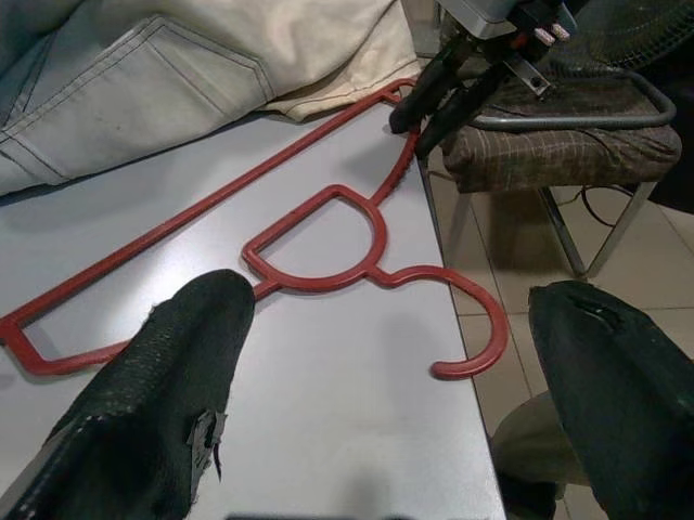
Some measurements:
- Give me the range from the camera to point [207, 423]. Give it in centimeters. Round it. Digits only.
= 8
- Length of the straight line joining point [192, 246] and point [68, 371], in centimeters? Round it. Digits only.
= 9
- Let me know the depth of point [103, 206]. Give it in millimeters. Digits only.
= 278
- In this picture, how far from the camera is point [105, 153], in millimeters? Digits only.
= 295
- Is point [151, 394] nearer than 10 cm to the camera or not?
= yes
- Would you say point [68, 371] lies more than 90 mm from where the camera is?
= yes
